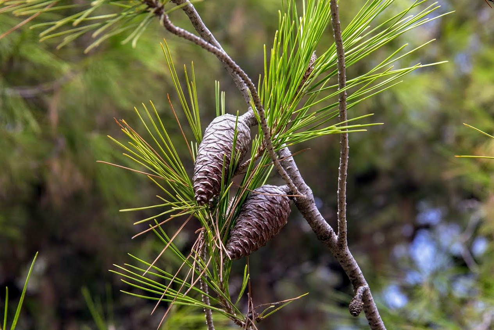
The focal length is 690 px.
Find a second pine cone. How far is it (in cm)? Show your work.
Pixel: (258, 220)
Endpoints: (230, 258), (285, 185)
Apparent size = √((285 − 230)² + (258 − 185)²) = 91 px
Physical size ≈ 7.9 cm
Depth = focal length × physical size ÷ apparent size = 690 × 7.9 ÷ 91 = 59.9 cm
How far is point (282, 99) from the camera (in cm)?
58.0
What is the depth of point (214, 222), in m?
0.60
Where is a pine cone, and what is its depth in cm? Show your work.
Pixel: (215, 155)
Endpoints: (197, 201), (235, 116)
Apparent size = √((235 − 197)² + (201 − 116)²) = 93 px
Physical size ≈ 7.9 cm
Depth = focal length × physical size ÷ apparent size = 690 × 7.9 ÷ 93 = 58.6 cm
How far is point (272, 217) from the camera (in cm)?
59.6
